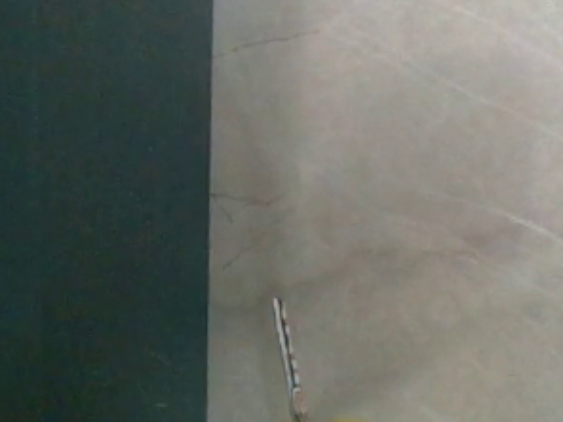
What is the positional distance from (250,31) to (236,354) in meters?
0.054

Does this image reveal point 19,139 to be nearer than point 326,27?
Yes

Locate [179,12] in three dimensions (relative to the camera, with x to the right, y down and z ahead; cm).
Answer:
(-1.4, -2.8, 10.6)

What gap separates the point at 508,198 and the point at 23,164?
0.246ft

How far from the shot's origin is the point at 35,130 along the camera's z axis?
0.232 ft

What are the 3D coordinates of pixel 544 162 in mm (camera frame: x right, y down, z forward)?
(41, -7, 113)

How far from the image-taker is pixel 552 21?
11.1 cm

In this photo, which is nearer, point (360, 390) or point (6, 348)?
point (6, 348)

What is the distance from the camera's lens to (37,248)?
7.2 centimetres

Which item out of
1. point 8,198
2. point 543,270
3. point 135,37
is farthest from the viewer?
point 543,270

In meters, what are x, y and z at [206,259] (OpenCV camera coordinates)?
(-0.012, 0.008, 0.124)

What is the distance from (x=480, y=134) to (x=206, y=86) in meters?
0.044

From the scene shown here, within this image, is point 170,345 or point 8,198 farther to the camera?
point 170,345

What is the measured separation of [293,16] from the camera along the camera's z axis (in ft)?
0.388

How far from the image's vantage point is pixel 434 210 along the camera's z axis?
0.118 metres

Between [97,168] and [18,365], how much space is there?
24 millimetres

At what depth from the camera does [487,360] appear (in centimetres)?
11.9

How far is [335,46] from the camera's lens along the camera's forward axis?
0.118 meters

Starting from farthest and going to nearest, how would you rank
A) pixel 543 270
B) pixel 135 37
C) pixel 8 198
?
pixel 543 270 > pixel 135 37 > pixel 8 198

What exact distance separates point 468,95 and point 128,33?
2.11 inches

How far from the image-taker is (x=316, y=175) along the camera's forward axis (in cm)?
12.1

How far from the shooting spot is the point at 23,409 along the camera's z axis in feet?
0.230
